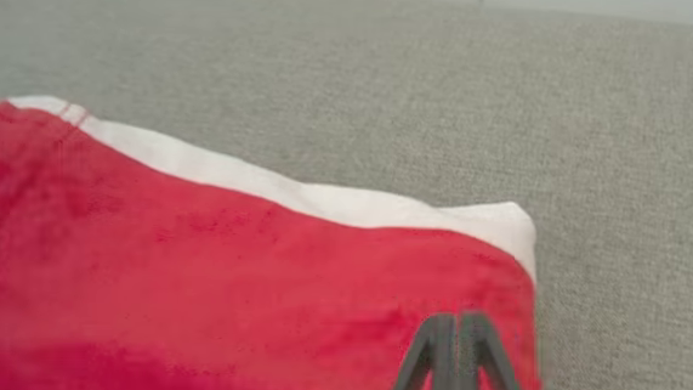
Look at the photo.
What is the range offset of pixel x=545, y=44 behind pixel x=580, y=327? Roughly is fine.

12 centimeters

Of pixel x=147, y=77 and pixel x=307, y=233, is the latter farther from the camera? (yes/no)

No

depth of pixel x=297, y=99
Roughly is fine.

29 centimeters

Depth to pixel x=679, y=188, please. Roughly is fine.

20 centimeters

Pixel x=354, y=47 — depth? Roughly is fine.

32 centimeters

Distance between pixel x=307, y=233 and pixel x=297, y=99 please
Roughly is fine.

12 centimeters

